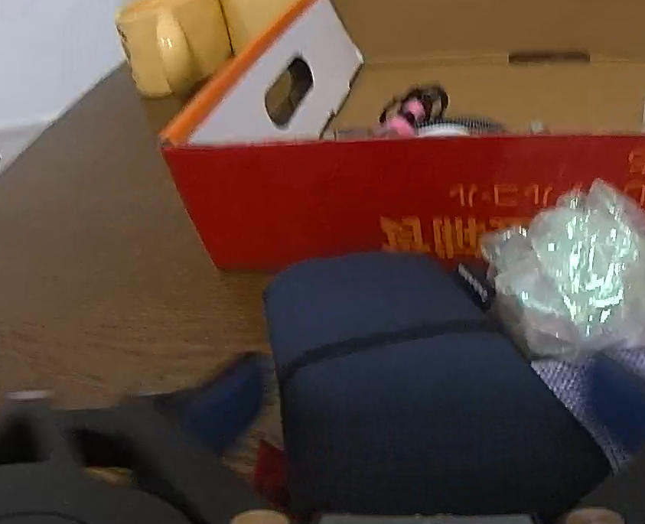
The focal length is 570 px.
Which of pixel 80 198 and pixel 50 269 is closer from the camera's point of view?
pixel 50 269

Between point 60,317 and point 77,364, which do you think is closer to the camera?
point 77,364

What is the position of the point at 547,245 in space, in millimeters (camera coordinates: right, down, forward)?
(66, -5, 160)

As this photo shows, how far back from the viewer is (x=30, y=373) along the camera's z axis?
0.826ft

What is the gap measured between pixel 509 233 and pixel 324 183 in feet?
0.237

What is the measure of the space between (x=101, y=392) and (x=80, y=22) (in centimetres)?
78.1

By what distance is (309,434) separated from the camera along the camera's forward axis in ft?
0.443

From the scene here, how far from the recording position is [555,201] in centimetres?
18.9

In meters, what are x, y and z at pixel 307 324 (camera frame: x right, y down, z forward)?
(-0.005, 0.019, 0.173)

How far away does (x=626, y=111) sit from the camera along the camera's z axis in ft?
0.982

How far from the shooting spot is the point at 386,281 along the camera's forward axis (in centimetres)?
19.0

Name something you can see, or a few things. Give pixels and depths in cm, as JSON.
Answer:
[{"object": "dark navy zippered fabric case", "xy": [411, 380], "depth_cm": 14.0}, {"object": "brown wooden desk", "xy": [51, 288], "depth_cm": 29.9}, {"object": "red cardboard box", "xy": [510, 196], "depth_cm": 19.3}]

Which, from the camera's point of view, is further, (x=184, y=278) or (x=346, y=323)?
(x=184, y=278)

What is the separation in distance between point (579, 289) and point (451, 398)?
2.11 inches

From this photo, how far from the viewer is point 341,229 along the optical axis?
227 mm

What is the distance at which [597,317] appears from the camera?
0.150m

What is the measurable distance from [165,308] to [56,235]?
130 mm

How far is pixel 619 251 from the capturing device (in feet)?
0.492
